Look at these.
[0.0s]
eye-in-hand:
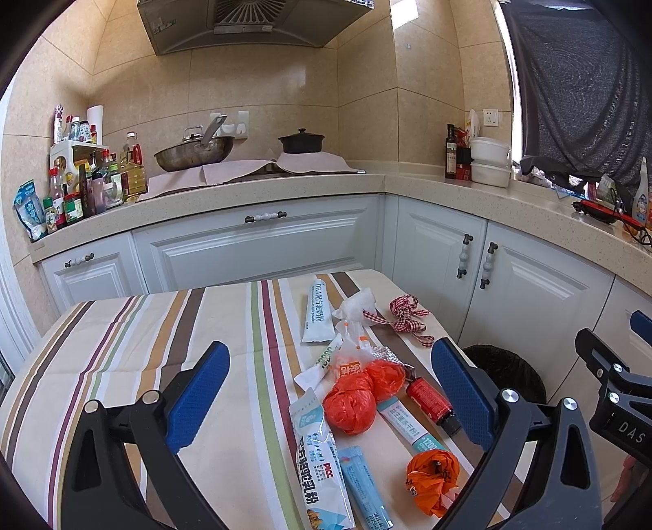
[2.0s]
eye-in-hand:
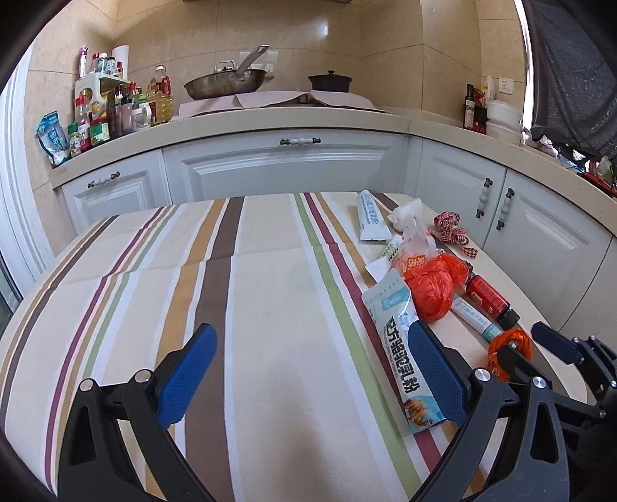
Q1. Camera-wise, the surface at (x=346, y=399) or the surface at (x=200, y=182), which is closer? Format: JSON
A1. {"value": "surface at (x=346, y=399)"}

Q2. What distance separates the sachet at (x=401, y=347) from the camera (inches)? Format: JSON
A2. {"value_in": 5.9}

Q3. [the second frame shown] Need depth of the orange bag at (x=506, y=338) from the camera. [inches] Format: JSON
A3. {"value_in": 5.3}

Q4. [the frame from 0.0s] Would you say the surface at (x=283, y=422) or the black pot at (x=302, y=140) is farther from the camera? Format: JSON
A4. {"value": "black pot at (x=302, y=140)"}

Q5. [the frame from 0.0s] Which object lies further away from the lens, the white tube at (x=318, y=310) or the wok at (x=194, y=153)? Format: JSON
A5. {"value": "wok"}

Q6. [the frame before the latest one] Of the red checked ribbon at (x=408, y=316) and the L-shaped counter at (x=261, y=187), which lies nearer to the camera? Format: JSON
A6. {"value": "red checked ribbon"}

